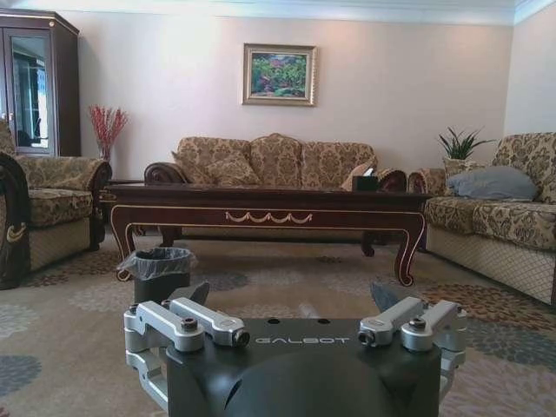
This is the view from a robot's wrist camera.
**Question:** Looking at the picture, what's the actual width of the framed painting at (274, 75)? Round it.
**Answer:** 31 inches.

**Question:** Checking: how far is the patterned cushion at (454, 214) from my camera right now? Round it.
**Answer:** 84 inches.

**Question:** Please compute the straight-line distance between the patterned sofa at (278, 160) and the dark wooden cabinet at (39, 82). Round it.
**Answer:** 99 inches.

